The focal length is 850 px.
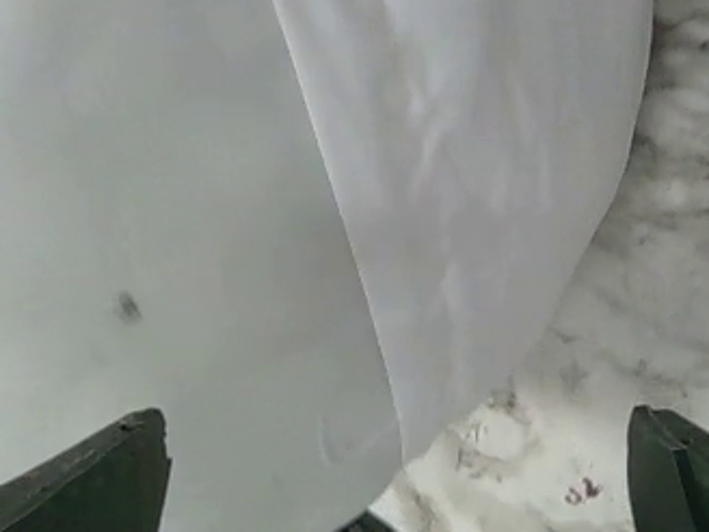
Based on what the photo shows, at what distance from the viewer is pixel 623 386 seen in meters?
0.36

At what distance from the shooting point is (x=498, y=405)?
417 mm

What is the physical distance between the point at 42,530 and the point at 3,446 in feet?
0.32

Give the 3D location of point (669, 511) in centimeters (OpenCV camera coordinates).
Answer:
(4.6, 3.6, 11.8)

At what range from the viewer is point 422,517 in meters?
0.47

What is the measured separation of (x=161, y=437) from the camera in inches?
5.75

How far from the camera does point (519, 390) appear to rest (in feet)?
1.33

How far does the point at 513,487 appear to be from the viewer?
41.4 cm

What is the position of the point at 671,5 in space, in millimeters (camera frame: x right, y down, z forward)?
(124, -102, 326)

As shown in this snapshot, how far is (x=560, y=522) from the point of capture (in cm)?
39.5

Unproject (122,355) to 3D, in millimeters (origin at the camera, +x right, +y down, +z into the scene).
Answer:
(-52, 21, 196)

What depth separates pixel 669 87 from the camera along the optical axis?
331 mm

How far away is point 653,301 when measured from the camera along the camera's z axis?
34.6cm
